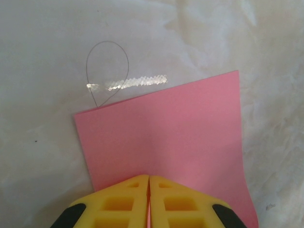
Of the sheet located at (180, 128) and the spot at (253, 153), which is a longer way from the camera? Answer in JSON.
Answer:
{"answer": "spot at (253, 153)"}
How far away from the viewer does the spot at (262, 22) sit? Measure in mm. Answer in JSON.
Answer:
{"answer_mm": 115}
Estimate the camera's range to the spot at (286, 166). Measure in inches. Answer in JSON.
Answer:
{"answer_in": 6.3}
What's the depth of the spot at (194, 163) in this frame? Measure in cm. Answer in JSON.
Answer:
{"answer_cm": 10.7}
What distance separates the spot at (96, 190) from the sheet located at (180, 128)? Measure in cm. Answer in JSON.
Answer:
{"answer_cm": 4.9}
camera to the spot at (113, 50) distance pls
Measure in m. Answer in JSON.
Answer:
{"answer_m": 0.075}
